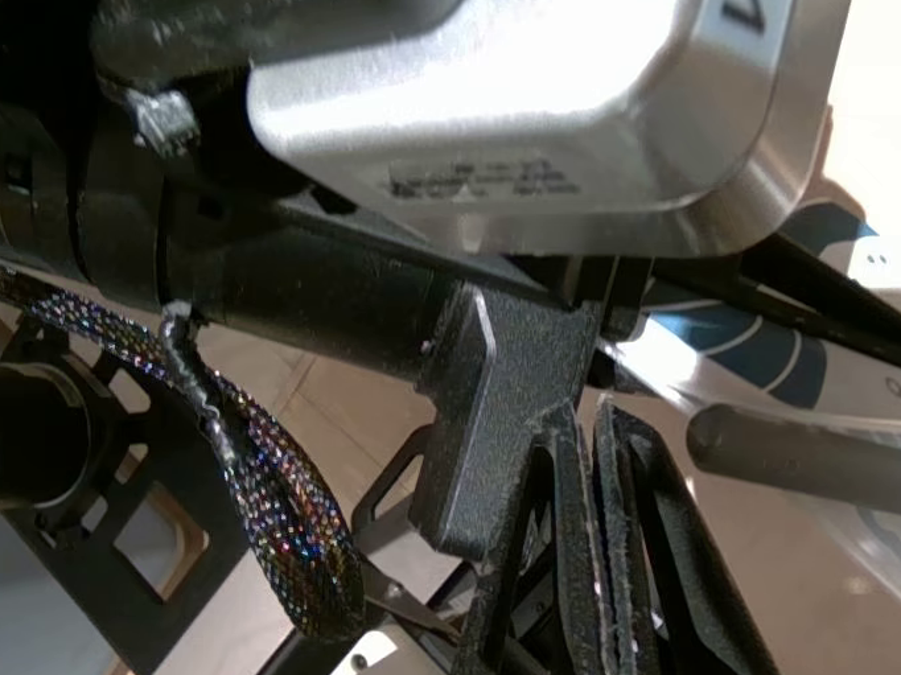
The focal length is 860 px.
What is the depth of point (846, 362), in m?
0.160
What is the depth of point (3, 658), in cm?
105.2
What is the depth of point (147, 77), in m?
0.085
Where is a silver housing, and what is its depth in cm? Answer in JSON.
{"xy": [589, 124], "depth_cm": 5.9}
